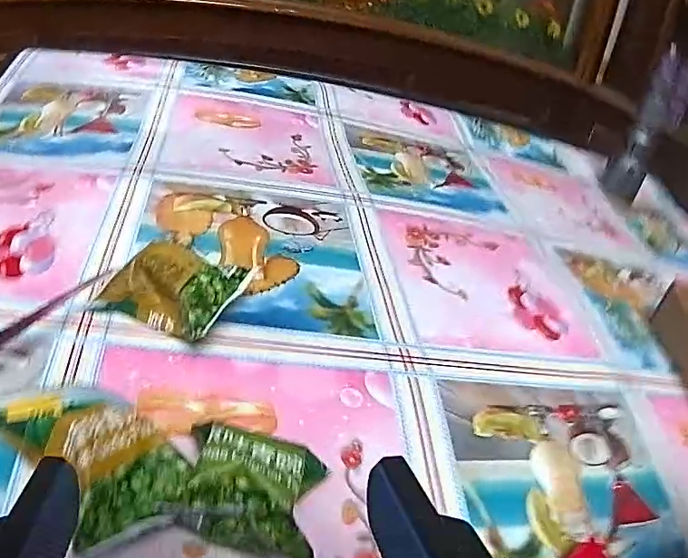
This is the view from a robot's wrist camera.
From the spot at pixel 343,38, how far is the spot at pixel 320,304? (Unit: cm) 107.3
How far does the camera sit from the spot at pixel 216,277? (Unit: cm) 23.6
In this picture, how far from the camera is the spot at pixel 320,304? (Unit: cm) 27.9
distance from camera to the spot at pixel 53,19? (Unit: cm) 98.1
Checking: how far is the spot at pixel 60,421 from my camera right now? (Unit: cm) 15.0
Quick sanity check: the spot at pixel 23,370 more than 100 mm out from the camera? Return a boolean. True
